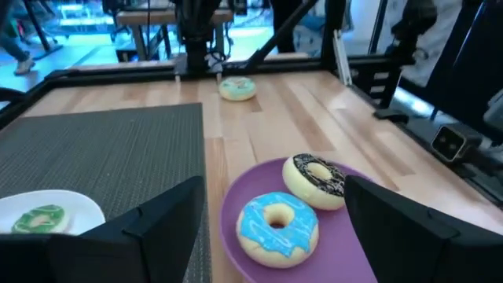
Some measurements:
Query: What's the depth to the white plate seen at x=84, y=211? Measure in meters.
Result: About 0.279 m.
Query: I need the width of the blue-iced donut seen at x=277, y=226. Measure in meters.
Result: About 0.080 m.
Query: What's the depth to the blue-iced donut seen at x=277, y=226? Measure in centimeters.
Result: About 26.8 cm.
